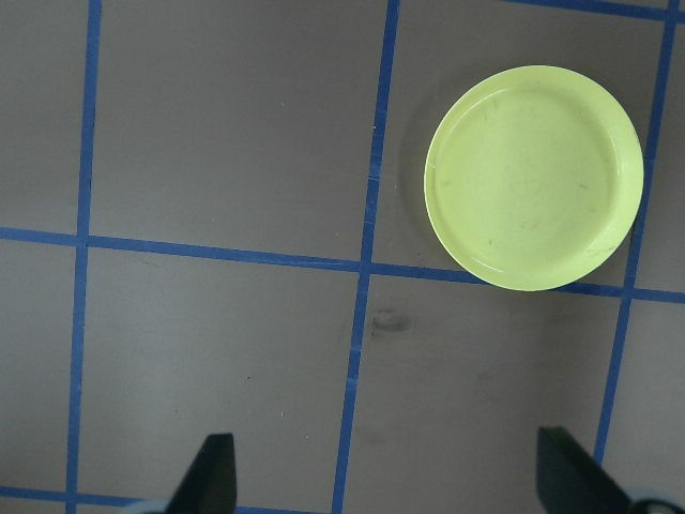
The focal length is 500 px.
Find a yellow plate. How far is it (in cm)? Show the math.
Position in the image: (535, 177)
Edge pixels: (533, 65), (533, 290)
Size in the image = 290 - 65 = 225 px
Real size ≈ 18.7 cm
Distance from the camera = focal length * real size / size in the image = 500 * 18.7 / 225 = 41.6 cm
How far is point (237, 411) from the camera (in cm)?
44.8
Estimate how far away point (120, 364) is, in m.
0.439
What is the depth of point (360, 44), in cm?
41.1
